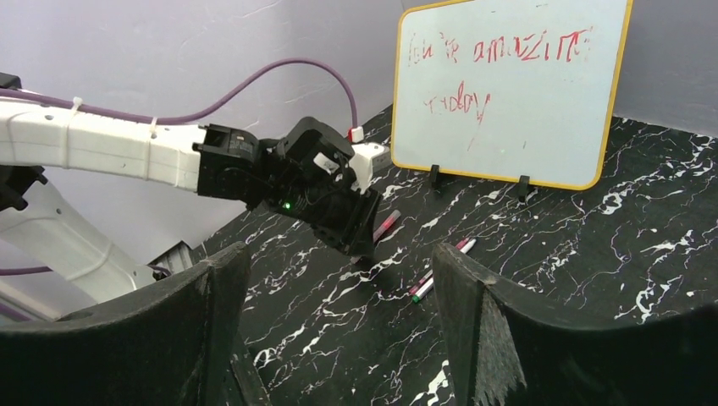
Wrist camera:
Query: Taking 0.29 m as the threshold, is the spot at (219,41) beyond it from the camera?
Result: Yes
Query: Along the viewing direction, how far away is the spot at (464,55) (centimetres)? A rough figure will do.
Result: 58
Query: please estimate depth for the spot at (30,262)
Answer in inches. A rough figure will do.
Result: 26
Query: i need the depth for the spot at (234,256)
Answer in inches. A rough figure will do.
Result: 5
